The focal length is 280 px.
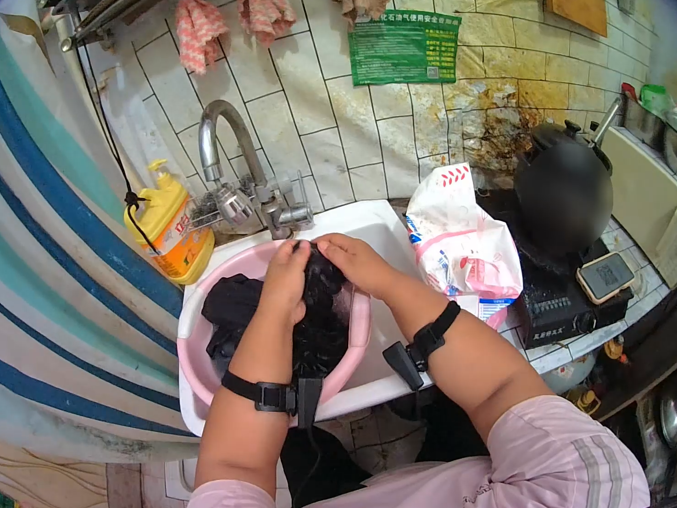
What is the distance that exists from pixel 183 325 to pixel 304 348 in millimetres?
234

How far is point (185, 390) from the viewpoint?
0.385 m

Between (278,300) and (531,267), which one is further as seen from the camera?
(531,267)

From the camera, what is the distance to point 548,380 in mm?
570

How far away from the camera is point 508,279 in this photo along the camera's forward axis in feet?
1.298

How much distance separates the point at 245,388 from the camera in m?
0.292

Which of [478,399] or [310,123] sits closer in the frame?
[478,399]

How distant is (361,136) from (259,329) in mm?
393

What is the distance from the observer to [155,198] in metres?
0.456

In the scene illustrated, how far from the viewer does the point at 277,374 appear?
314mm

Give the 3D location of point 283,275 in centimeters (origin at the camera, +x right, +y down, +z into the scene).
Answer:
(-7.3, 2.8, 37.2)

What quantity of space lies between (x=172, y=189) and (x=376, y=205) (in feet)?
1.456

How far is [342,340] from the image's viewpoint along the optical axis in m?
0.456

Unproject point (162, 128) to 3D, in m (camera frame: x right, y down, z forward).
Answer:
(-0.342, -0.250, 0.433)

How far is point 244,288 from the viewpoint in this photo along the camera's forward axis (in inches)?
19.12

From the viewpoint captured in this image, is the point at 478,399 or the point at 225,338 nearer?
the point at 478,399

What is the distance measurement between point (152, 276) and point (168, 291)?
0.063 m

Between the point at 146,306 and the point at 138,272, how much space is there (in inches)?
4.53

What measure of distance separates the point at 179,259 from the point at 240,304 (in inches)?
6.51

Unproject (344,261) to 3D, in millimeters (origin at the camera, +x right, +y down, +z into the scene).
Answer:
(9, 11, 395)

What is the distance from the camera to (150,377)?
1.277 feet
